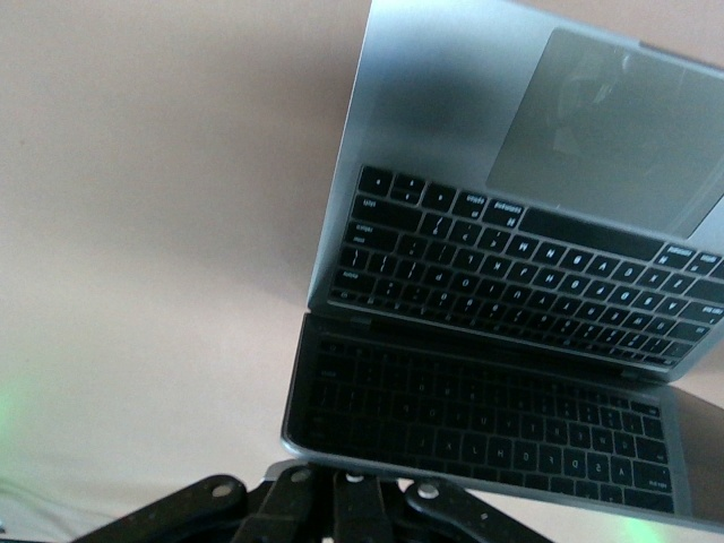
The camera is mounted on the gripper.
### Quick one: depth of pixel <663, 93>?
21.8 cm.

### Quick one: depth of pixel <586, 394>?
33.0 cm.

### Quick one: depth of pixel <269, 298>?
31.2 cm.

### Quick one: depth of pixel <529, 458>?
28.5 cm.

